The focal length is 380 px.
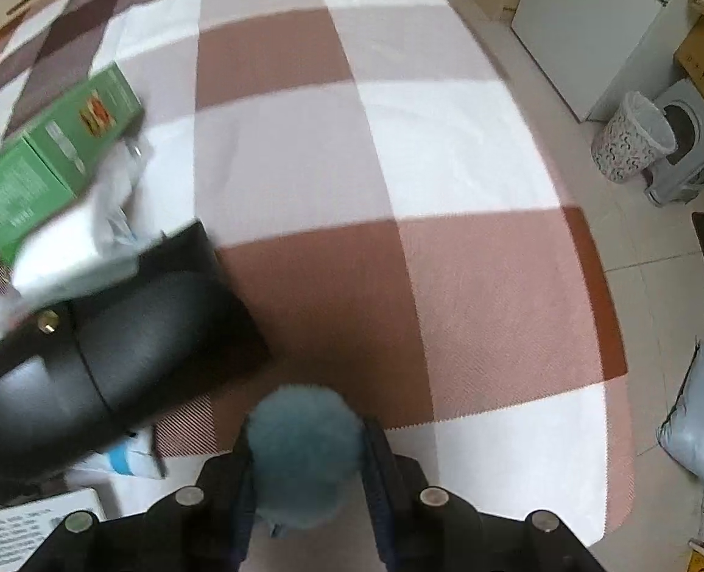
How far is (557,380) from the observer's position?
0.147m

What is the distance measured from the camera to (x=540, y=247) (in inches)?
6.48

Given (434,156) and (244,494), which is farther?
(434,156)

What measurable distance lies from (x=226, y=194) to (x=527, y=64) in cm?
132.3

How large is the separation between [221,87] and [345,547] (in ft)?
0.811

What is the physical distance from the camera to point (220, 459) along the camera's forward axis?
8.8cm

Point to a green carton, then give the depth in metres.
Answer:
(55, 149), 0.114 metres

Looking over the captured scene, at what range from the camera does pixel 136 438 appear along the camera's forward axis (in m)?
0.127

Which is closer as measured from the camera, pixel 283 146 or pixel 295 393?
pixel 295 393

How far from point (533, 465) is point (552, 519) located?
0.276 feet

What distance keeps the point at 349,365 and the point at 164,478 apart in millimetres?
96

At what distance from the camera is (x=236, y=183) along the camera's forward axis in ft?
0.565

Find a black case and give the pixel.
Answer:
(105, 374)

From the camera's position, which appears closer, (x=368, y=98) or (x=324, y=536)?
(x=324, y=536)

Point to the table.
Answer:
[440, 149]

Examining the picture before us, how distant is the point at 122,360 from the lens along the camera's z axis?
0.344 ft

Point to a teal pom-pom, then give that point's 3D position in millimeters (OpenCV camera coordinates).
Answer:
(301, 451), at (-14, 46, 98)

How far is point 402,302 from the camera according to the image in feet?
0.513

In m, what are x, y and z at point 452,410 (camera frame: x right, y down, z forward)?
(0.042, 0.050, 0.144)

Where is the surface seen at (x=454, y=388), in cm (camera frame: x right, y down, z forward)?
(4.3, 4.1, 14.6)

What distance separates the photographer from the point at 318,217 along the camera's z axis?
16.7 cm
